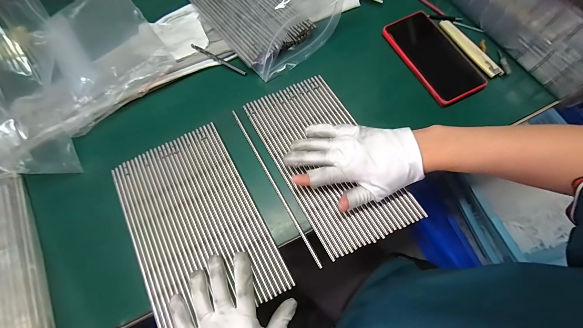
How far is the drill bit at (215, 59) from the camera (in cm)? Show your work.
Opposite edges: (190, 44), (246, 74)
Actual span ≈ 10.6 cm
Span in pixels = sqrt((246 - 190)^2 + (74 - 44)^2) = 64 px
Focal length ≈ 260 px
Distance from the camera = focal length * actual span / span in pixels = 260 * 10.6 / 64 = 43.1 cm
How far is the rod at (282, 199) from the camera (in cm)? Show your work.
Opposite edges: (232, 111), (322, 268)
Actual span ≈ 24.7 cm
Span in pixels = sqrt((322 - 232)^2 + (268 - 111)^2) = 181 px
Distance from the camera = focal length * actual span / span in pixels = 260 * 24.7 / 181 = 35.5 cm
